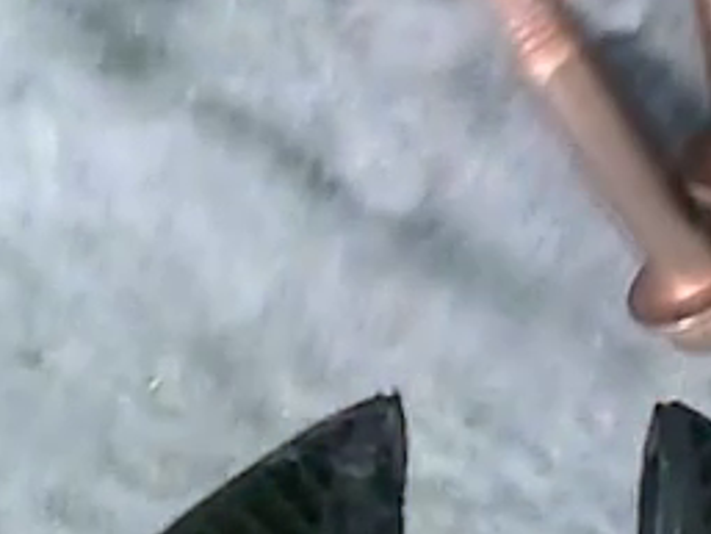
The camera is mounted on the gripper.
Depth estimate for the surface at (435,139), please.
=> It's roughly 17.2 centimeters from the lens.
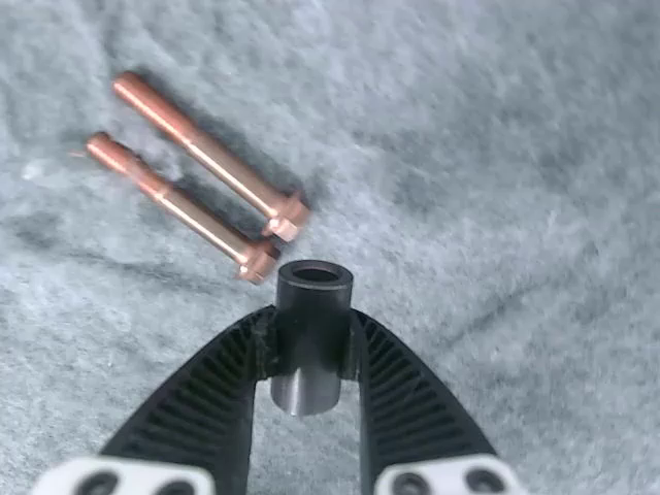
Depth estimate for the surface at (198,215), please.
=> It's roughly 16.9 centimeters from the lens.
